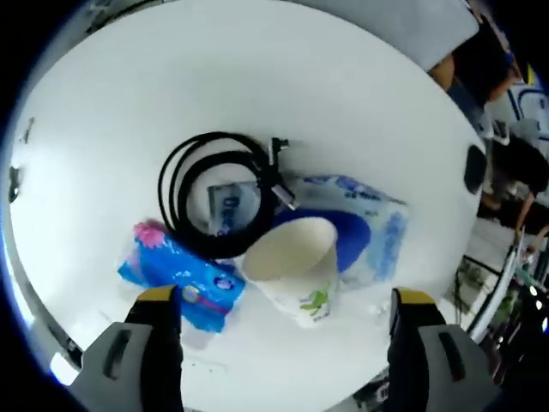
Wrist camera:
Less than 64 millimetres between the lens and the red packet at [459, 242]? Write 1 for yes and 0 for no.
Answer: Not in view.
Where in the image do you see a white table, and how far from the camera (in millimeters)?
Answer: [360, 94], 156 millimetres
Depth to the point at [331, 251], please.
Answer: About 115 millimetres.
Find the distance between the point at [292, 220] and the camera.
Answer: About 168 millimetres.
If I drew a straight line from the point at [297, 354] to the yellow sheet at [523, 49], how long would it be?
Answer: Not in this picture.
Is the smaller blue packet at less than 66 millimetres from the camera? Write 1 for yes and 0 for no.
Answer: 0
